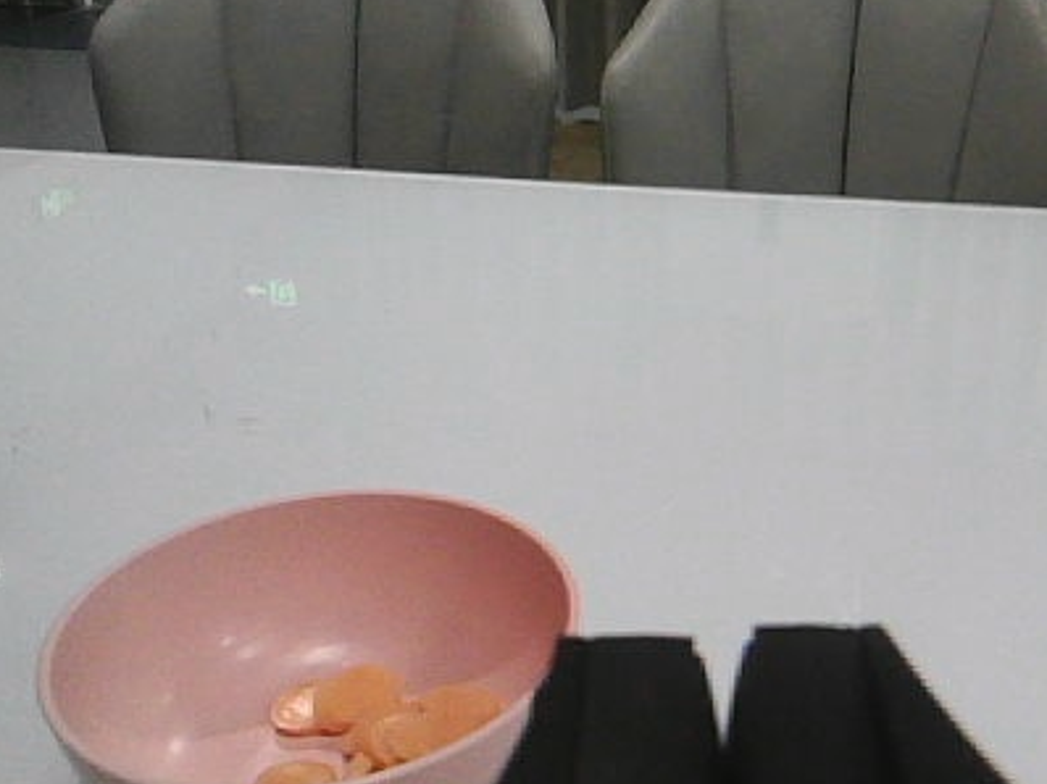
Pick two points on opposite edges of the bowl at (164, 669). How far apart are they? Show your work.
Actual span ≈ 12.6 cm
Opposite edges: (81, 776), (574, 593)
Span in pixels = sqrt((574 - 81)^2 + (776 - 593)^2) = 526 px
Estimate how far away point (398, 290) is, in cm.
72.2
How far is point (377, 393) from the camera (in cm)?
60.0
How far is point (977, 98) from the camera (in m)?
1.256
